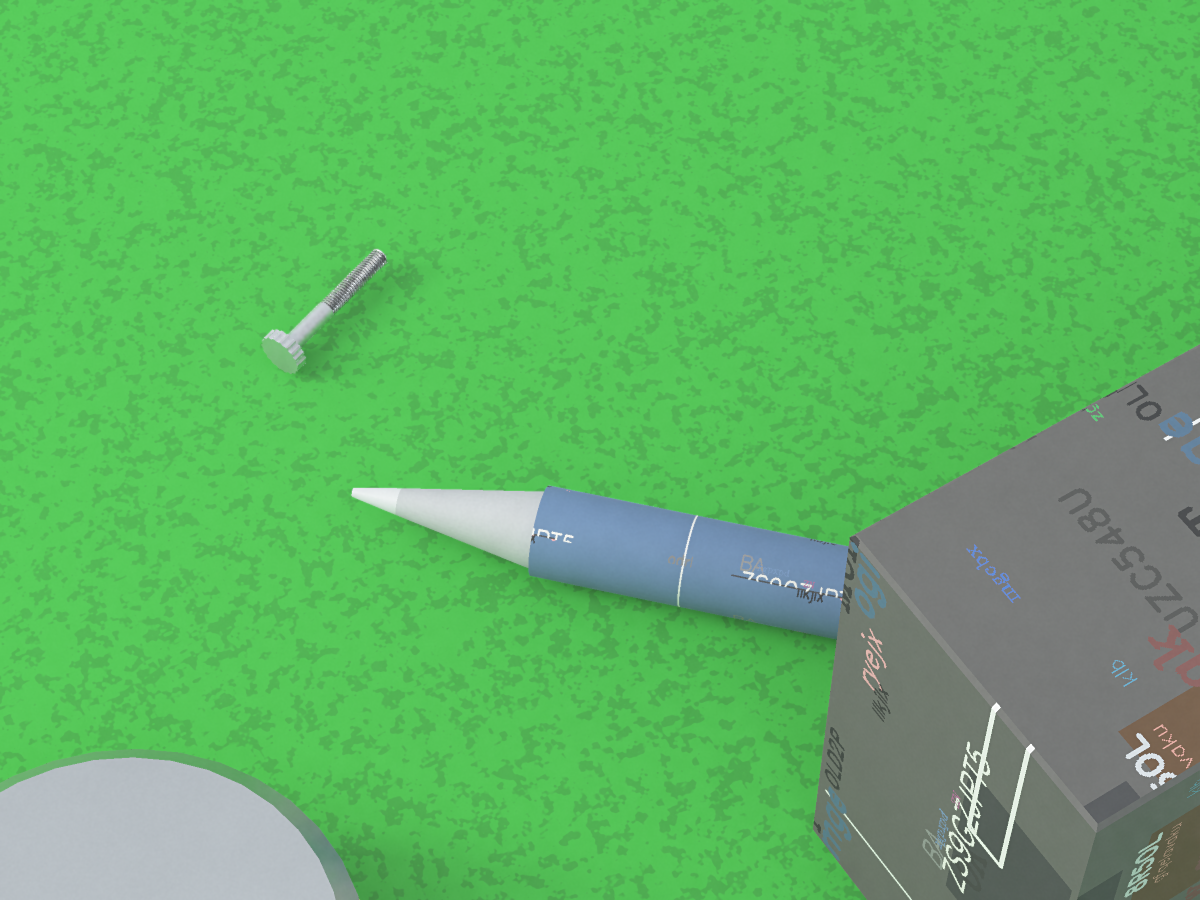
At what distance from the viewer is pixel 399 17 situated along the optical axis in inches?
26.27

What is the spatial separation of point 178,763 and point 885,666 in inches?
4.92

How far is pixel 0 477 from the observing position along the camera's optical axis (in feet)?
1.950

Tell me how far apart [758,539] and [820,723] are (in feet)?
0.119

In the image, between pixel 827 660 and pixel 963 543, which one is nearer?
pixel 963 543

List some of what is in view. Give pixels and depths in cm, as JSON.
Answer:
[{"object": "marker", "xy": [640, 551], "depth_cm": 56.5}]

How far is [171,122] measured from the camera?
0.649 metres

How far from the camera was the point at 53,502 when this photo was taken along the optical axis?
1.939 feet

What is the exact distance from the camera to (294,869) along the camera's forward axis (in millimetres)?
505

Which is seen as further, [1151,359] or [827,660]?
[1151,359]

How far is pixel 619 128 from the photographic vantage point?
64.8 centimetres

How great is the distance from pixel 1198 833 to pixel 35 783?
0.196 meters

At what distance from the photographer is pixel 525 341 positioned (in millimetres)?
615

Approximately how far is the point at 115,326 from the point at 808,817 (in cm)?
17.9

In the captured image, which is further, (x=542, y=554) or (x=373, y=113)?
(x=373, y=113)

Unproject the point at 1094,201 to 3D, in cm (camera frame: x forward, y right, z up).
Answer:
(63.7, 10.5, 5.3)

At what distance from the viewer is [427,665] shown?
56.9 cm

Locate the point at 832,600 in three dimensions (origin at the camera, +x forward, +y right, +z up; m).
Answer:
(0.560, 0.043, -0.028)
